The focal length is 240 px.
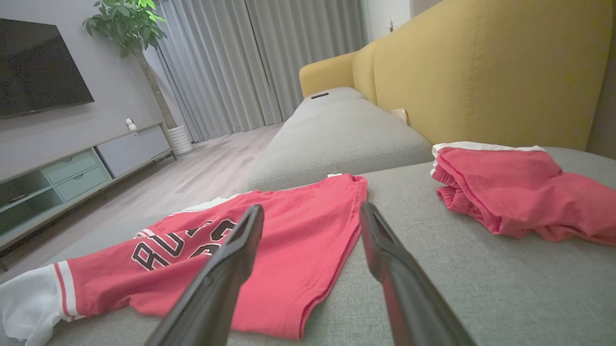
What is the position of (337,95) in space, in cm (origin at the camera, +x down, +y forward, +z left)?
(-76.8, 188.0, -22.8)

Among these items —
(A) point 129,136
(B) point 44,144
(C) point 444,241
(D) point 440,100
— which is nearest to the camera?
(C) point 444,241

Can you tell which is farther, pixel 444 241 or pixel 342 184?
pixel 342 184

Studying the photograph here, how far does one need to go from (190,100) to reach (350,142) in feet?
12.76

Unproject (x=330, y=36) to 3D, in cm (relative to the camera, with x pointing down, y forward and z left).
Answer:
(-216.7, 325.1, -31.1)

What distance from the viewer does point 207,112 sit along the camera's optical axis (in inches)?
150.78

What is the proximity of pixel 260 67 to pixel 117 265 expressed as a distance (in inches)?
147.84

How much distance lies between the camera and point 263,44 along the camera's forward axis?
334.4 centimetres

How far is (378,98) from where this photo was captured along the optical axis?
4.748ft

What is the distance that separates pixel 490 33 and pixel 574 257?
46.8 centimetres

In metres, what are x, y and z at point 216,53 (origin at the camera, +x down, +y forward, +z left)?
(-2.039, 3.433, 1.342)

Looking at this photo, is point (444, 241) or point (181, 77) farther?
point (181, 77)

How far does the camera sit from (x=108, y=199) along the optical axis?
7.090ft

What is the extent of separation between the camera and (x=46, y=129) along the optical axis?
1.93m

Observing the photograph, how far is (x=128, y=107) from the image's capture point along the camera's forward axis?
2825mm

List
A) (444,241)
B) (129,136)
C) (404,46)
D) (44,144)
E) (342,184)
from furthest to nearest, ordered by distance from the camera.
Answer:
(129,136) > (44,144) > (404,46) > (342,184) > (444,241)

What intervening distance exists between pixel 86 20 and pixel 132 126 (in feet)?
3.79

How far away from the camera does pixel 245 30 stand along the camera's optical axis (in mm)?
3281

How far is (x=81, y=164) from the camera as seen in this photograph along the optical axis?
1880 mm

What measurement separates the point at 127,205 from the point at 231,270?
228.8 centimetres

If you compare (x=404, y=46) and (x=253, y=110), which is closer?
(x=404, y=46)

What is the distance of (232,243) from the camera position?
8.6cm

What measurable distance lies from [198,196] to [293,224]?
1.54 meters
